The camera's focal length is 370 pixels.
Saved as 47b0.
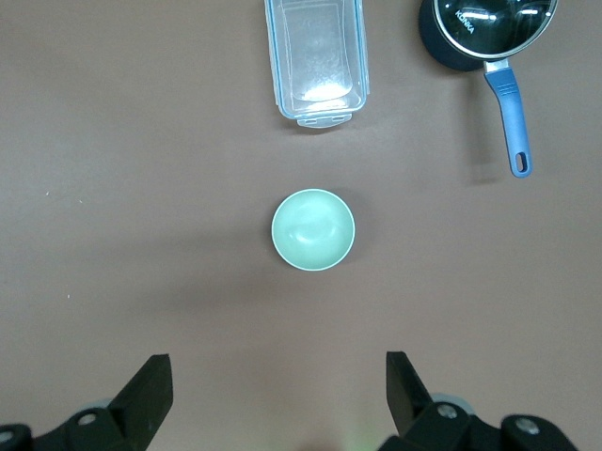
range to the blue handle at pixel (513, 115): 20.4 inches.
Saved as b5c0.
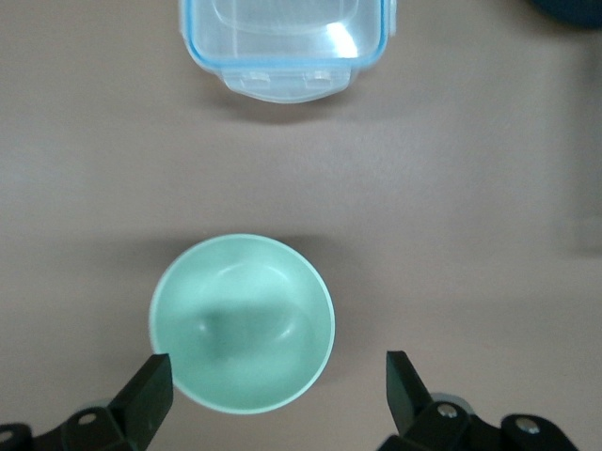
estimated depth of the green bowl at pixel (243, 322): 11.8 inches.
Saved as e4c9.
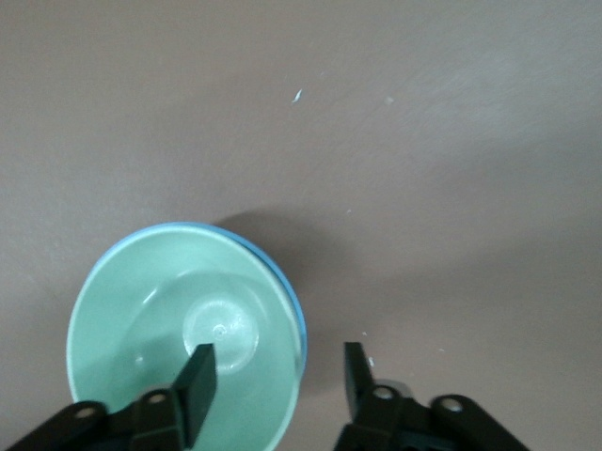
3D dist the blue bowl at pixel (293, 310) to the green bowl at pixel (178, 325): 3.5 inches.
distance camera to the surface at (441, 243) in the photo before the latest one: 11.9 inches.
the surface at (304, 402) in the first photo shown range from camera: 26.5 inches.
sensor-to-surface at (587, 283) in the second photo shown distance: 11.9 inches.
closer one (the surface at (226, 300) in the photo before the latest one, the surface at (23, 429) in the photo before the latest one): The surface at (23, 429) in the photo before the latest one.
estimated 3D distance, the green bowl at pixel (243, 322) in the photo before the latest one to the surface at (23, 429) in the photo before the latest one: 8.0 inches.
